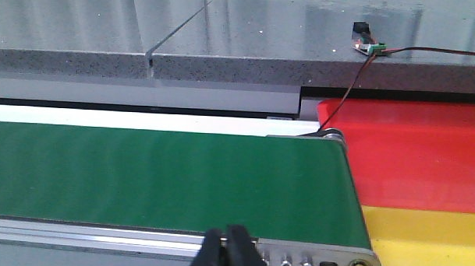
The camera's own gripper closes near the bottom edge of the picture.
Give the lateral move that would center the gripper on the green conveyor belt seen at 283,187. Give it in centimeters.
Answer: Taken left-right from the claw, the green conveyor belt seen at 283,187 is located 4.5 centimetres right.
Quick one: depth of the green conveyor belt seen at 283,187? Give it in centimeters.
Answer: The distance from the camera to the green conveyor belt seen at 283,187 is 31.2 centimetres.
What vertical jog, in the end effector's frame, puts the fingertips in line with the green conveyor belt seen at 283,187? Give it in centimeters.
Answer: In the gripper's frame, the vertical correction needed to align with the green conveyor belt seen at 283,187 is 6.5 centimetres down.
